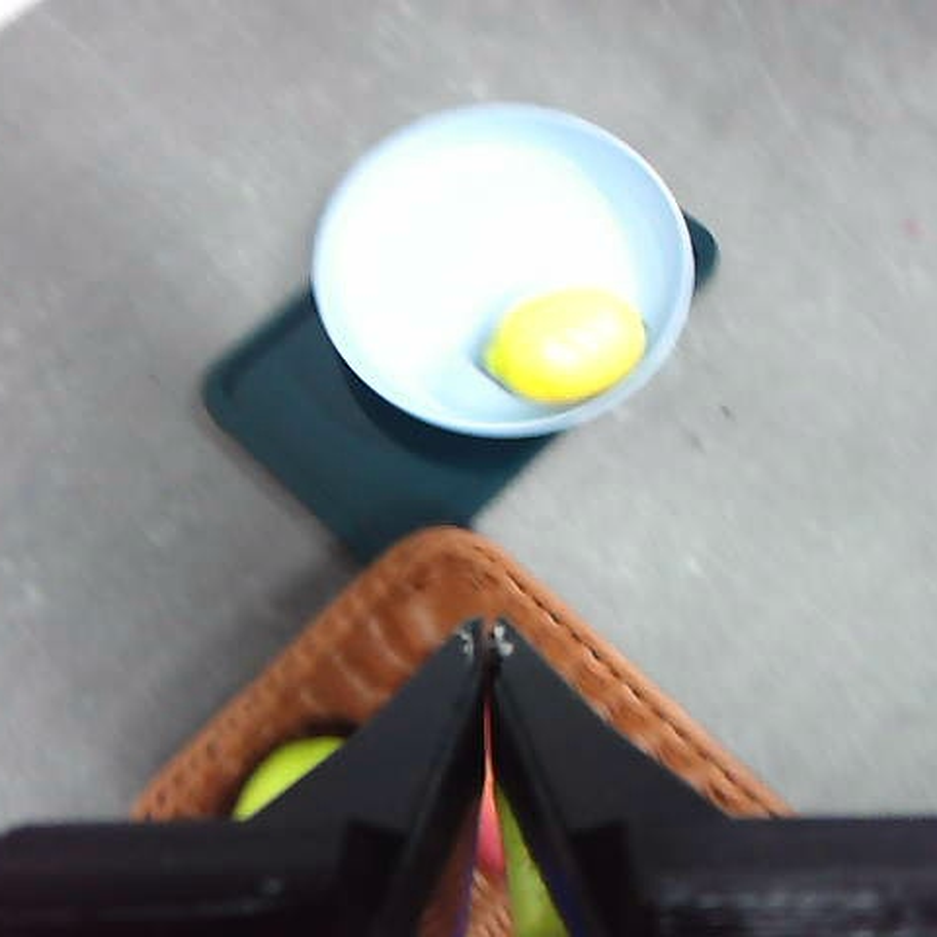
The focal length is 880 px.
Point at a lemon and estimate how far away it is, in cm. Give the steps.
Pixel: (561, 346)
Edge pixels: (485, 366), (642, 327)
Span in pixels = sqrt((642 - 485)^2 + (366 - 327)^2) = 162 px
Physical span ≈ 8.2 cm
Distance = focal length * physical span / span in pixels = 880 * 8.2 / 162 = 44.5 cm
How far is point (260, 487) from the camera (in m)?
0.476
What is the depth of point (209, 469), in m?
0.482
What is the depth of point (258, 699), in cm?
37.0
